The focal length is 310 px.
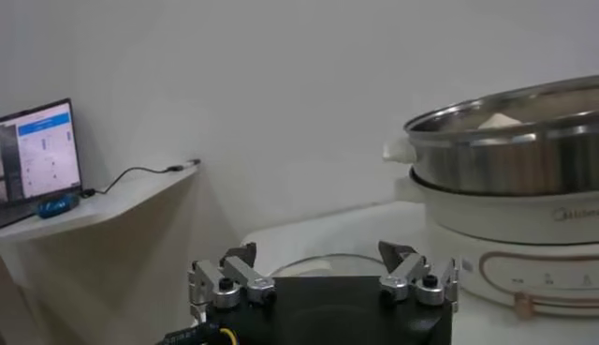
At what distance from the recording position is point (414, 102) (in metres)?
0.712

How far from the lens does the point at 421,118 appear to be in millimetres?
499

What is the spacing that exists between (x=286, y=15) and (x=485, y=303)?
2.174ft

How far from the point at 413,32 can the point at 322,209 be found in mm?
465

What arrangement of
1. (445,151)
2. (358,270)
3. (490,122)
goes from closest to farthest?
(445,151), (490,122), (358,270)

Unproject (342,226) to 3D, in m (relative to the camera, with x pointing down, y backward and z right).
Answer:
(0.117, -0.710, 0.091)

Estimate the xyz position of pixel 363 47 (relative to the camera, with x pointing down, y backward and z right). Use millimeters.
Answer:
(-289, -694, 138)

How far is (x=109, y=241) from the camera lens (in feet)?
2.921

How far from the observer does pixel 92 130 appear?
816 millimetres

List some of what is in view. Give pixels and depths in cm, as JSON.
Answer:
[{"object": "laptop", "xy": [37, 155], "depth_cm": 79.3}]

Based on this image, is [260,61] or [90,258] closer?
[260,61]

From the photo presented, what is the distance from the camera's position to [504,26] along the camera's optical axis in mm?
650

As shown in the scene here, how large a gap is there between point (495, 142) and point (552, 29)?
1.810ft

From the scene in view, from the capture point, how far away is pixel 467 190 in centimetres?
34.1

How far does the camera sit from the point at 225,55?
732 millimetres

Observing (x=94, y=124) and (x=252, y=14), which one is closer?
(x=252, y=14)

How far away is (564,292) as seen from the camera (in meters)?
0.305

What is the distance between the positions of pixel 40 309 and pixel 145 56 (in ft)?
2.899
